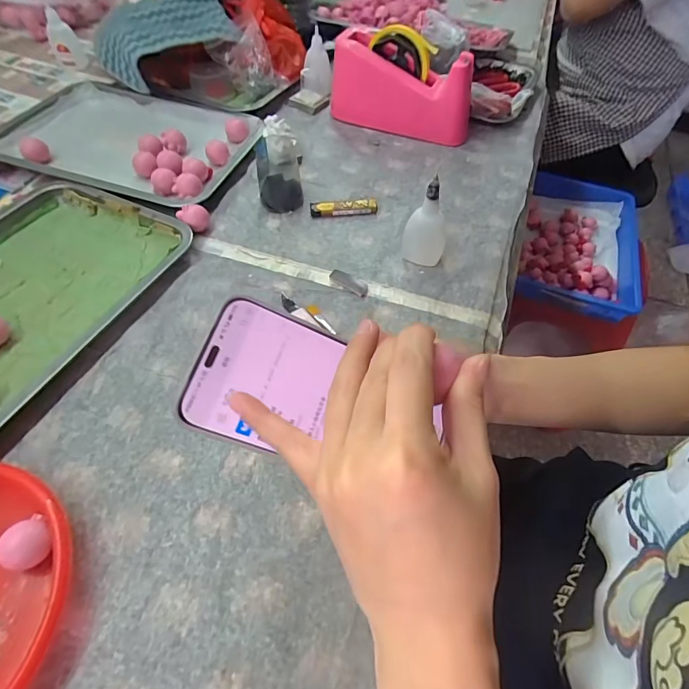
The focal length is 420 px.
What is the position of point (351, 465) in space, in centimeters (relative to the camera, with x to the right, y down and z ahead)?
(0.3, 4.2, 15.0)

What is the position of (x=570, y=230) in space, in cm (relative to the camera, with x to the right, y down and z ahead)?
(51.2, -26.0, 90.0)

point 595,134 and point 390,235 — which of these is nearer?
point 390,235

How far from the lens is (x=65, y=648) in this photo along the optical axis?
276 millimetres

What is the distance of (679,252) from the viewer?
58.17 inches

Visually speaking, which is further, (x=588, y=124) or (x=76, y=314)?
(x=588, y=124)

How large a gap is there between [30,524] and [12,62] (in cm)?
83.4

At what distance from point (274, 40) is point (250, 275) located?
1.507 ft

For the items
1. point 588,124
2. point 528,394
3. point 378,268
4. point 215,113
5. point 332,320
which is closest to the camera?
point 528,394

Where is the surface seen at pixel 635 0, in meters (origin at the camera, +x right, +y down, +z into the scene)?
(0.573, -0.676, 0.753)

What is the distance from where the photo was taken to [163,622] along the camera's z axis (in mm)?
282

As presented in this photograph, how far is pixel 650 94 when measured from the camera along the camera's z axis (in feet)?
2.722

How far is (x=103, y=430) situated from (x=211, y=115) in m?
0.472

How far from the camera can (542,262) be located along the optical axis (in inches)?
33.04

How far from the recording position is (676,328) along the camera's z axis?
845 mm

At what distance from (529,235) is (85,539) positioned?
0.910 metres

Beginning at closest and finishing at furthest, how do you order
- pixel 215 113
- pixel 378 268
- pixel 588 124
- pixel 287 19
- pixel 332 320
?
pixel 332 320 < pixel 378 268 < pixel 215 113 < pixel 287 19 < pixel 588 124

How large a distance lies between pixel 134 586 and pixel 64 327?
0.249m

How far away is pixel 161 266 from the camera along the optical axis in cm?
42.7

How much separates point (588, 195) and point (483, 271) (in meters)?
0.697

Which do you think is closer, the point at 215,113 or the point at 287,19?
the point at 215,113

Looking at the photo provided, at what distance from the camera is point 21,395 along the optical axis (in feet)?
1.217

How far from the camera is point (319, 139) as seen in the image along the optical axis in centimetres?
59.5
